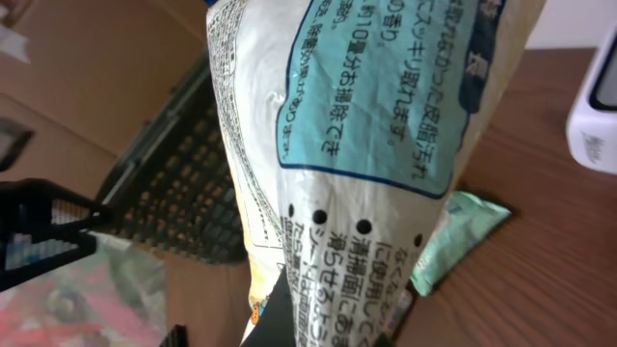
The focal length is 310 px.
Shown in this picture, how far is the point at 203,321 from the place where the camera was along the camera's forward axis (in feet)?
2.02

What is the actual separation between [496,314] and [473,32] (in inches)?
12.24

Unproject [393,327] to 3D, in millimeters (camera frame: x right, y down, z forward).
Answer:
(97, 171, 342)

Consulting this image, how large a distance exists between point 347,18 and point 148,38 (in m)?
0.84

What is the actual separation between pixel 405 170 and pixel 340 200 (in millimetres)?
14

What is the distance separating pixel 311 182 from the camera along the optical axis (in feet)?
0.20

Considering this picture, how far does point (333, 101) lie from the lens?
0.217ft

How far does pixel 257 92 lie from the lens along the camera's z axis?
0.09m

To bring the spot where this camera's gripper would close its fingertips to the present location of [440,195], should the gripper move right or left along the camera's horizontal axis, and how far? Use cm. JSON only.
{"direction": "right", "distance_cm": 2.7}

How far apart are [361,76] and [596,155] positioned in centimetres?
32.8

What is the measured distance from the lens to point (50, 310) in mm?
894

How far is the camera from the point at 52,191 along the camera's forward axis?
1.038ft

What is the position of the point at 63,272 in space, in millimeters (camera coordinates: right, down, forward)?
(-689, 285, 879)

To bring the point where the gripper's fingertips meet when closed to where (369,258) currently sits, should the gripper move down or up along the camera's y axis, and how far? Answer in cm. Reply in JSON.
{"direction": "up", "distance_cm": 1.8}

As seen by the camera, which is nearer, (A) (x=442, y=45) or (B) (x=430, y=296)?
(A) (x=442, y=45)

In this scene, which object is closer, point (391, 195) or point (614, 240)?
point (391, 195)

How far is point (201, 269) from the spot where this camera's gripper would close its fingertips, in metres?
0.73

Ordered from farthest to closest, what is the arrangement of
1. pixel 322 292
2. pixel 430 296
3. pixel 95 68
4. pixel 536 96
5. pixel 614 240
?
pixel 95 68, pixel 536 96, pixel 430 296, pixel 614 240, pixel 322 292

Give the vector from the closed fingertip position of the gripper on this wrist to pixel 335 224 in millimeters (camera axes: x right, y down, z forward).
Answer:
(6, -25, -34)

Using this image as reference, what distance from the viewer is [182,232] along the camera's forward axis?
0.54 m

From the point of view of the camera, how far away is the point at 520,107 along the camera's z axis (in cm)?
38.9

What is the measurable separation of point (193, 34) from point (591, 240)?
0.84m

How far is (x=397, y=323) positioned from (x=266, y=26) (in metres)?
0.35

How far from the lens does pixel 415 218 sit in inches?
2.42

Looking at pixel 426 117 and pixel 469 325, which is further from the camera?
pixel 469 325

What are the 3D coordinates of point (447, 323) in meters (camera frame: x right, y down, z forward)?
(0.142, 0.151, 0.309)

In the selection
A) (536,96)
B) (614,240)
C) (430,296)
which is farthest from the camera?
(536,96)
